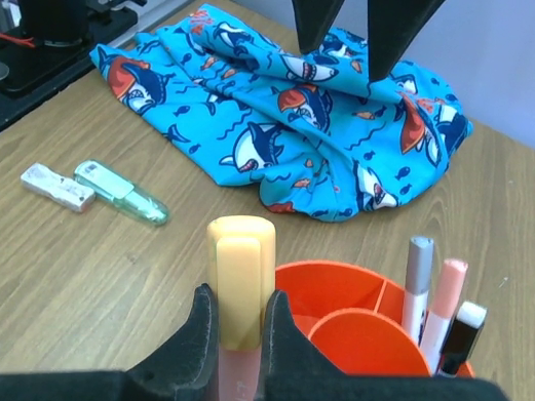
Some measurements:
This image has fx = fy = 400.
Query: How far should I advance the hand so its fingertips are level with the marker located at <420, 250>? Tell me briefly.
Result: The axial distance from the jaws to the marker located at <420, 250> is 4.9cm.
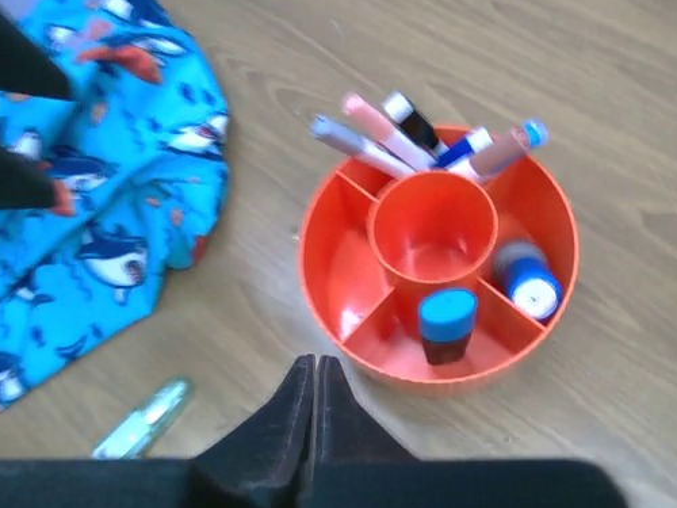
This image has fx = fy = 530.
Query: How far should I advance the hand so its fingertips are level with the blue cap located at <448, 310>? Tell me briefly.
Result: The axial distance from the jaws to the blue cap located at <448, 310> is 6.6cm.
